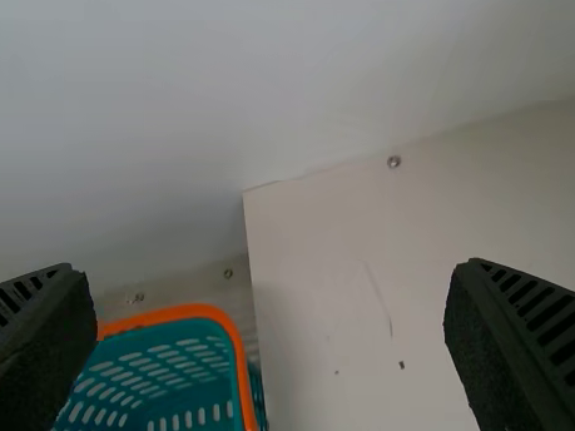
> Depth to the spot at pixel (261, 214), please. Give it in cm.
Around 54.1 centimetres
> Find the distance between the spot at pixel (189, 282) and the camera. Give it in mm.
Around 698 millimetres
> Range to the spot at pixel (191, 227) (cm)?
Around 61.2 centimetres
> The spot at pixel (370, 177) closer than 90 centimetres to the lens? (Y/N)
Y
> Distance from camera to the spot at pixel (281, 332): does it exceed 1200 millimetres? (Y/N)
N
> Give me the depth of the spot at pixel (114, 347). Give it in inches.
Around 19.6 inches
